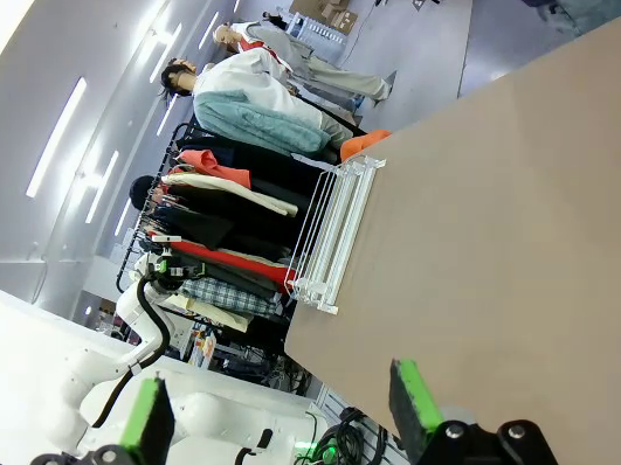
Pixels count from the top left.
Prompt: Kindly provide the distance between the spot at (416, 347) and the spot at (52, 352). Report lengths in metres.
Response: 1.657 m

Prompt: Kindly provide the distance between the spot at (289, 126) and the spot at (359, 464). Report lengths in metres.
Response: 1.807 m

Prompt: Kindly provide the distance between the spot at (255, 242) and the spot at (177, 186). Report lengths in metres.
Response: 0.461 m

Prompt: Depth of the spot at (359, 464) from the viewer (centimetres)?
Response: 83.8 cm

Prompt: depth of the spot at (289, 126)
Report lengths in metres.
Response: 2.261 m

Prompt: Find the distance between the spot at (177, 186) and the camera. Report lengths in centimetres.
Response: 192.7 cm

